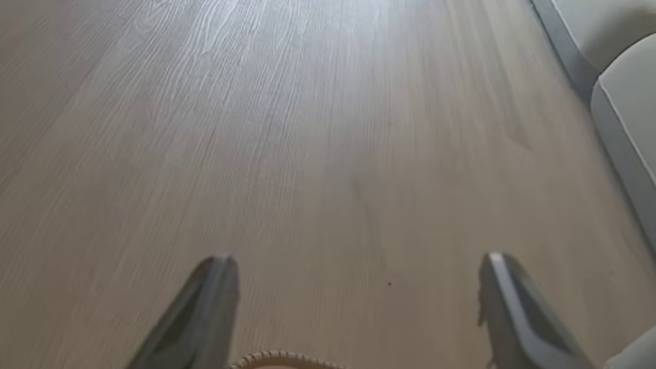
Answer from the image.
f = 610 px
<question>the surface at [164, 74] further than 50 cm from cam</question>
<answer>Yep.</answer>
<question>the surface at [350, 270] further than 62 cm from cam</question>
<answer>Yep.</answer>
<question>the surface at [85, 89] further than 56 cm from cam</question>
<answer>Yep.</answer>
